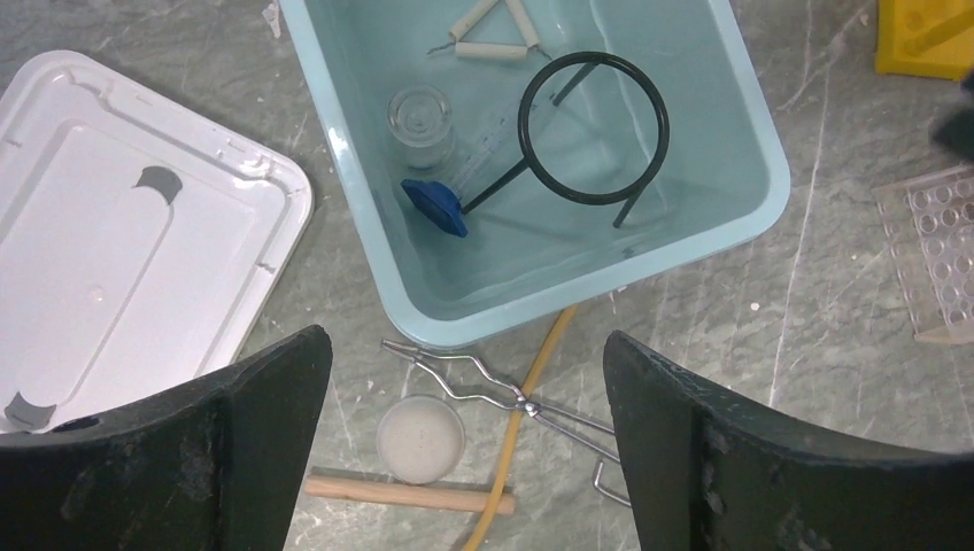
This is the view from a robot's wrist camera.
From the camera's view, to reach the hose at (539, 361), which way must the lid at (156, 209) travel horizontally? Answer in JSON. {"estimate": "right"}
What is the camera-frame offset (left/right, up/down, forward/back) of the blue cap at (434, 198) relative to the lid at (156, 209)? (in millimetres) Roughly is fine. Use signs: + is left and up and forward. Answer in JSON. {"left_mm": -204, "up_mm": 3, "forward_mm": -28}
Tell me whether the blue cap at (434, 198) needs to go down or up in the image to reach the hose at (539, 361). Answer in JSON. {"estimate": "down"}
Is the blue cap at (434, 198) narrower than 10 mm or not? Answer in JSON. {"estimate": false}
